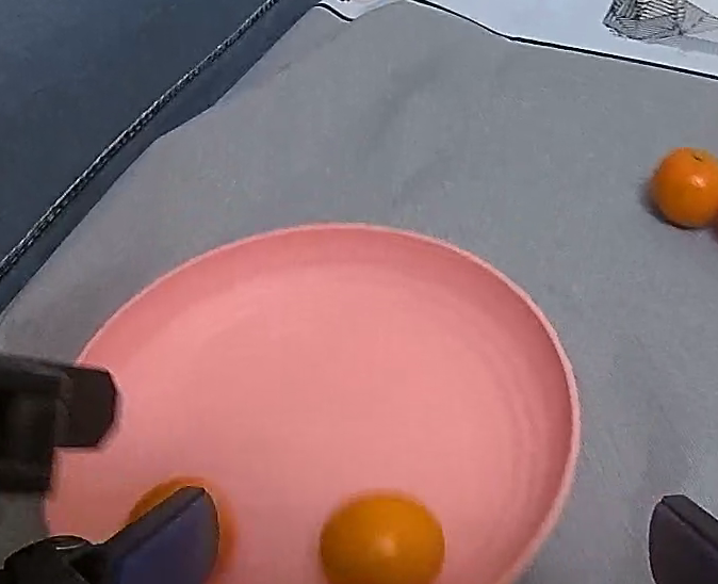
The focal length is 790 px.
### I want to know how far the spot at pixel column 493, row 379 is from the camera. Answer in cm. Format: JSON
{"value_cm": 30.2}

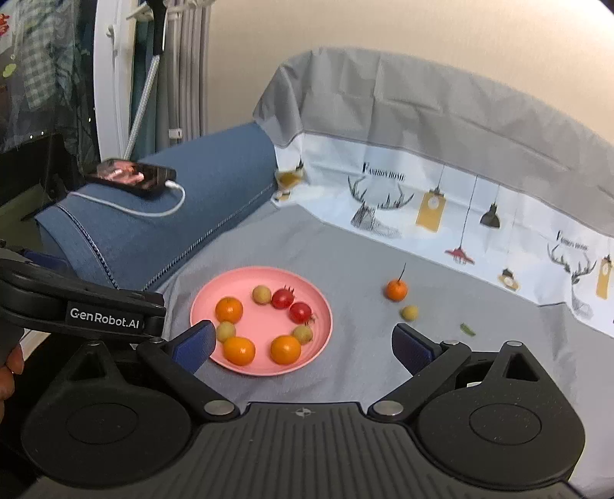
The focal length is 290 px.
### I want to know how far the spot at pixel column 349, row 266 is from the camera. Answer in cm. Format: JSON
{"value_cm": 55.2}

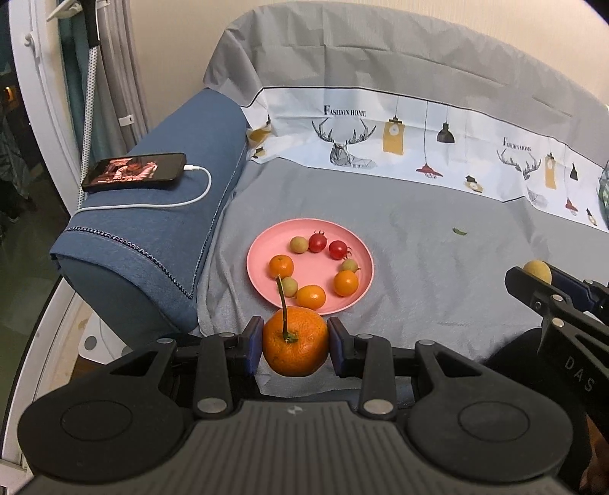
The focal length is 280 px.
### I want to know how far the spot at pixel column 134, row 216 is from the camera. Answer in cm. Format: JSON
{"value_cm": 31.3}

